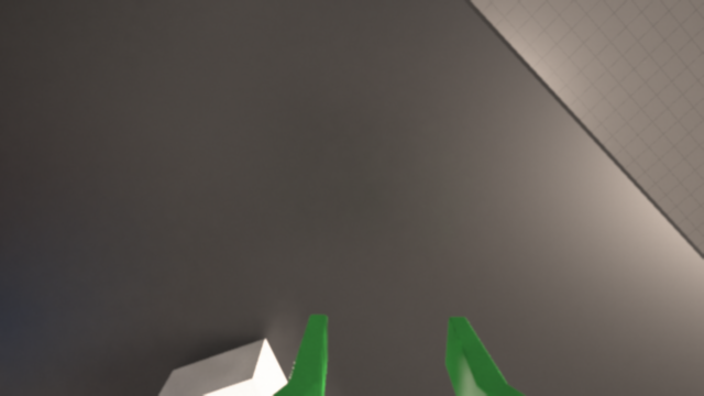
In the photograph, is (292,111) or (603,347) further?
(603,347)

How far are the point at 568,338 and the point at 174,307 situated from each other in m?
0.153

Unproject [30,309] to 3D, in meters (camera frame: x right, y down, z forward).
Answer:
(-0.122, 0.042, 0.169)

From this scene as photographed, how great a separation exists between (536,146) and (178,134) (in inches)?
4.84

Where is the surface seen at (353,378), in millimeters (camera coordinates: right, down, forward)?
(1, 73, 179)

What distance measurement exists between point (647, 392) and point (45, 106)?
25.1 cm

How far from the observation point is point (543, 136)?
153 mm

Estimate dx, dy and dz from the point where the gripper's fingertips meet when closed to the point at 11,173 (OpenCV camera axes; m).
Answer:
(-0.127, -0.045, 0.041)

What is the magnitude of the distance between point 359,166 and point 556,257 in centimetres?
8.1

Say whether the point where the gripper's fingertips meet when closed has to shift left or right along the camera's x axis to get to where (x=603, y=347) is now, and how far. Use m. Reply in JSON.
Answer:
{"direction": "right", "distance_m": 0.090}

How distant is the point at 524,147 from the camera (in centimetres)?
15.4

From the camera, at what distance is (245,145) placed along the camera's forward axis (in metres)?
0.153

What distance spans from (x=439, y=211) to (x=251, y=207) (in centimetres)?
6.7

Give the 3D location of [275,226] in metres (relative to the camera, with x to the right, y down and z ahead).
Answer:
(-0.028, 0.010, 0.161)

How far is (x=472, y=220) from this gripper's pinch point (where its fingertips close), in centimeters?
6.5

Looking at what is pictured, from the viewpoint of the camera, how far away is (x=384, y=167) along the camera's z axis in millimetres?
155

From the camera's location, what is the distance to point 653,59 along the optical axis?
31.78 inches

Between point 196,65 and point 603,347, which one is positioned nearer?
point 196,65

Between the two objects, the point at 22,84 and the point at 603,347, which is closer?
the point at 22,84

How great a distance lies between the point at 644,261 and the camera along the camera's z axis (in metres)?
0.166

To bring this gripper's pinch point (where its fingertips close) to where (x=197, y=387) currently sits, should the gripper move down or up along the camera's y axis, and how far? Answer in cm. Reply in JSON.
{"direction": "down", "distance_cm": 3.1}

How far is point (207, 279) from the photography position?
0.166 metres

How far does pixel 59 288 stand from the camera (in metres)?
0.167

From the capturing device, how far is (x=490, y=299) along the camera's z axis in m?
0.170

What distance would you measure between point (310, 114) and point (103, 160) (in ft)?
0.241
